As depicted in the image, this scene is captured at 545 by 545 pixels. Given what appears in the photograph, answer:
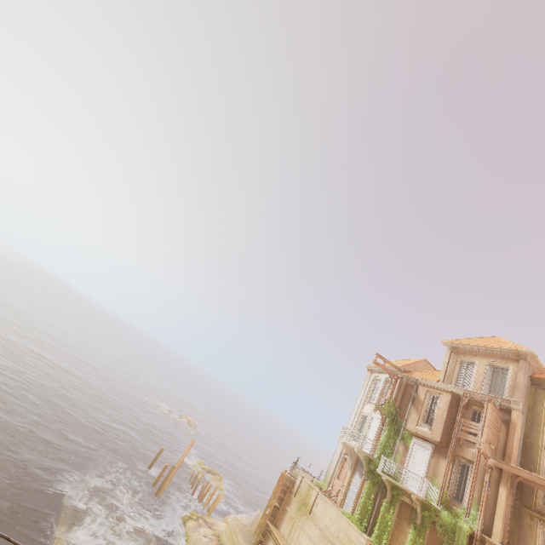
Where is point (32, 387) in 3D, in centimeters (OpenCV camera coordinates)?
(-2958, 1413, 3362)

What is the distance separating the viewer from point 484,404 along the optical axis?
2002 centimetres

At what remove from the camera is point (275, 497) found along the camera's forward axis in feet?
72.6

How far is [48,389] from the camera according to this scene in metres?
35.8

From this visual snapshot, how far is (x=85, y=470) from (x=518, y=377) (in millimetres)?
36184

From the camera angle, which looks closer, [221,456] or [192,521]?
[192,521]

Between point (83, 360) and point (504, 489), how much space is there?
72.2m

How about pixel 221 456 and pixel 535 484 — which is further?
pixel 221 456

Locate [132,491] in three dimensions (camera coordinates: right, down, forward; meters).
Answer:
(-12.75, 19.95, 24.80)

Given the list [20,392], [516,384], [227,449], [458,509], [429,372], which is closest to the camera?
[458,509]

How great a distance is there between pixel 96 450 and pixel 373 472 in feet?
90.9

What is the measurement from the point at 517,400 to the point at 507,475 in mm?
4664

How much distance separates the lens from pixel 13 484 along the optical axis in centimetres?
1830

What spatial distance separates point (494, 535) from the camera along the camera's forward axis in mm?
15727

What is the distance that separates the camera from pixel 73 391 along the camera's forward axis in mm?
40438

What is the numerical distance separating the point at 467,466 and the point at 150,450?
3663 cm

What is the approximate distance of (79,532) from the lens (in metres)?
16.6

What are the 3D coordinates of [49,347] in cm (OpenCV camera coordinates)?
(-4505, 1507, 5512)

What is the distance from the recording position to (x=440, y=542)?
17266 millimetres

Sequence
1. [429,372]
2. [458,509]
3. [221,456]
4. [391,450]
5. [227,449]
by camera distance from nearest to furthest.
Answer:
[458,509]
[391,450]
[429,372]
[221,456]
[227,449]

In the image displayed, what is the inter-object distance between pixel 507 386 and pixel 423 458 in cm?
819

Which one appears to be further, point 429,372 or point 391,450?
point 429,372

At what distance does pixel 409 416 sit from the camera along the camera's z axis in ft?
77.2
